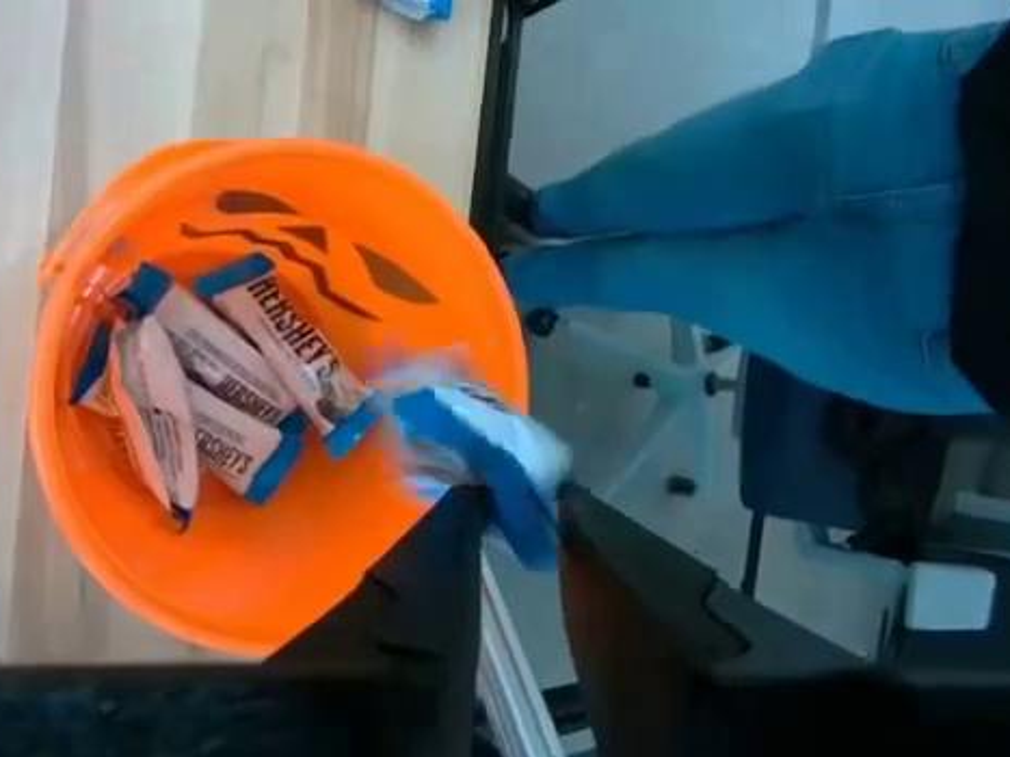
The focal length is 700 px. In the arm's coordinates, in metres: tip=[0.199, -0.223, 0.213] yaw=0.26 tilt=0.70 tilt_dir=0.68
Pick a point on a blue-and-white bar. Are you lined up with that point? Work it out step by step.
Blue-and-white bar: pixel (474, 444)
Where the gripper would land if it went straight down: (515, 515)
Error right in the picture ≈ -0.002 m
Error up in the picture ≈ 0.011 m
Picture right, in the arm's axes = (cos(yaw), sin(yaw)) = (cos(0.26), sin(0.26)) = (0.966, 0.257)
Picture up, in the arm's axes = (-sin(yaw), cos(yaw)) = (-0.257, 0.966)
Move = error right × picture right + error up × picture up = -0.002 × (0.966, 0.257) + 0.011 × (-0.257, 0.966) = (-0.005, 0.010) m
New position = tip + move = (0.199, -0.223) + (-0.005, 0.010) = (0.194, -0.213) m
Distance to move = √((-0.005)² + 0.010²) = 0.011 m
Lined up (within 0.02 m)? 0.011 < 0.02, so yes
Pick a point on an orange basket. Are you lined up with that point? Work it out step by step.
Orange basket: pixel (150, 567)
Where the gripper would land if it went straight down: (515, 515)
Error right in the picture ≈ -0.027 m
Error up in the picture ≈ -0.033 m
Picture right, in the arm's axes = (cos(yaw), sin(yaw)) = (cos(0.26), sin(0.26)) = (0.966, 0.257)
Picture up, in the arm's axes = (-sin(yaw), cos(yaw)) = (-0.257, 0.966)
Move = error right × picture right + error up × picture up = -0.027 × (0.966, 0.257) + (-0.033) × (-0.257, 0.966) = (-0.018, -0.039) m
New position = tip + move = (0.199, -0.223) + (-0.018, -0.039) = (0.181, -0.262) m
Distance to move = √((-0.018)² + (-0.039)²) = 0.043 m
Lined up (within 0.02 m)? 0.043 ≥ 0.02, so no
